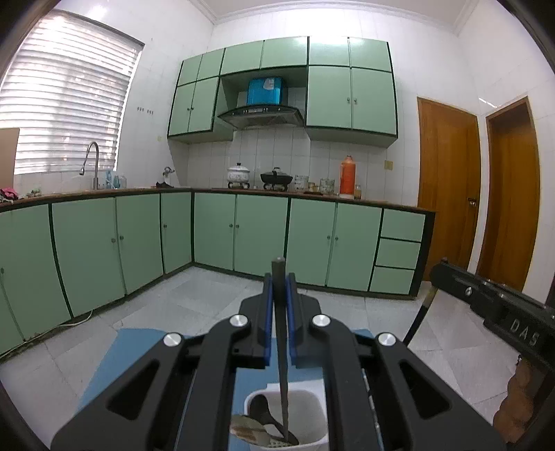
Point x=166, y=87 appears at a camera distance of 179.9 cm.
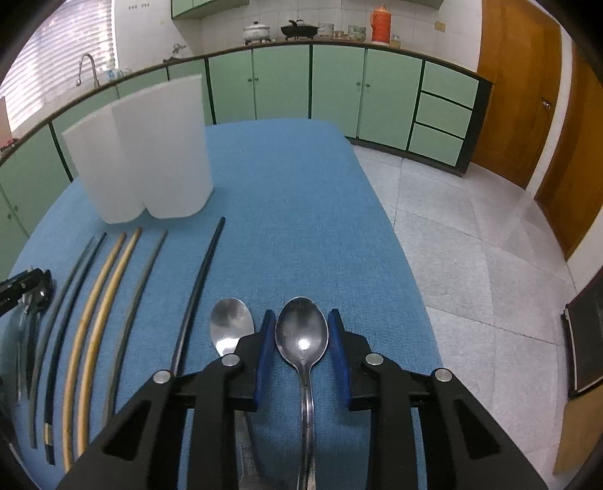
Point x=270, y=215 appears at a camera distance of 19.3 cm.
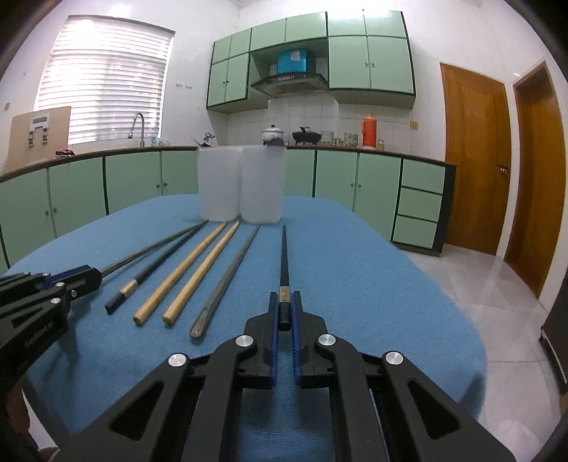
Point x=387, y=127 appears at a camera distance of 185.2 cm.
